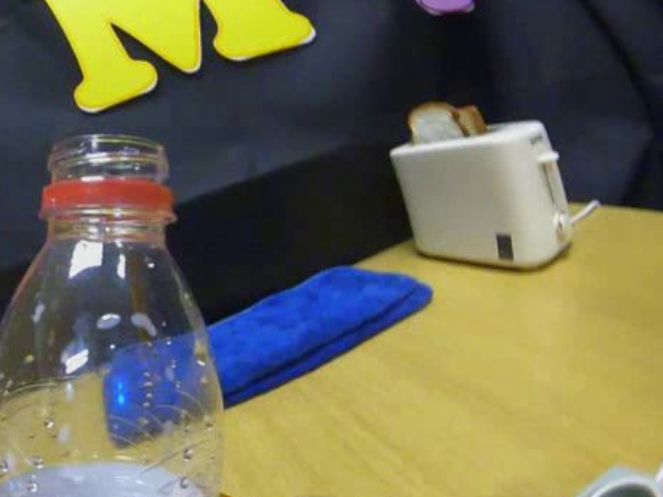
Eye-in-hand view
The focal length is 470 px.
Q: distance between the wooden table at [476, 401] and the spot at pixel [323, 46]? (in inches) Roughly is fine. Tell me briefly.
My estimate is 19 inches.
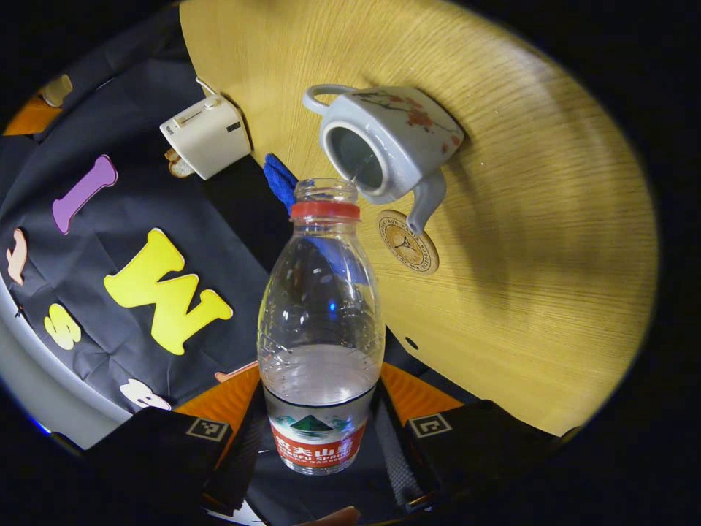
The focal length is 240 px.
Q: distance between the spot at pixel [127, 340] and the spot at pixel [181, 382]? (in inches) Roughly is fine. Tell me briefly.
My estimate is 9 inches.
